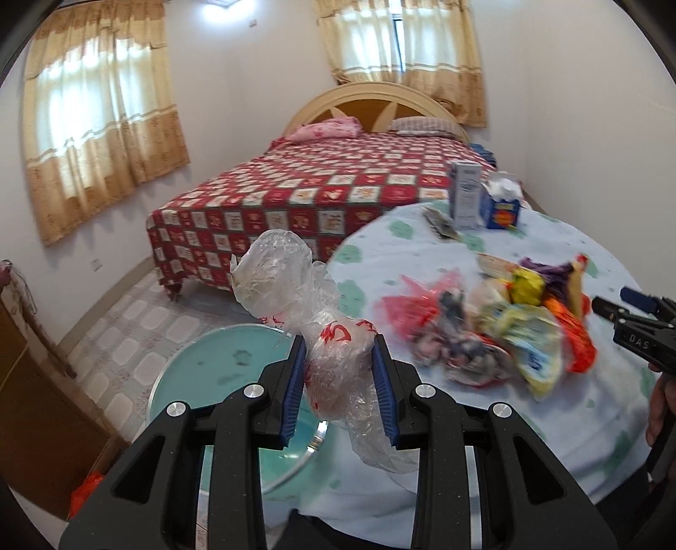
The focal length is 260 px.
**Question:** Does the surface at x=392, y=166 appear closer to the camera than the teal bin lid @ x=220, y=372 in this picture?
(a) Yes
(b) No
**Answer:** b

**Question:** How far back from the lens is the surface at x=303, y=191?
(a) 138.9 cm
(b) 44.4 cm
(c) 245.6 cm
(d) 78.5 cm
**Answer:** d

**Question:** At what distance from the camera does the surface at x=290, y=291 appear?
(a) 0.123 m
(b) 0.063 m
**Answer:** a

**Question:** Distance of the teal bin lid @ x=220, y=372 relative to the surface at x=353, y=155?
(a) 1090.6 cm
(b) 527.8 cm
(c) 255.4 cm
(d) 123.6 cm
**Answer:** d

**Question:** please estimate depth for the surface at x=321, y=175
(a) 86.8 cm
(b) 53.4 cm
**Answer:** a

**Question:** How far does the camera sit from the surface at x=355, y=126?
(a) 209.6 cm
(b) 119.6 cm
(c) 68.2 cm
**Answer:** a

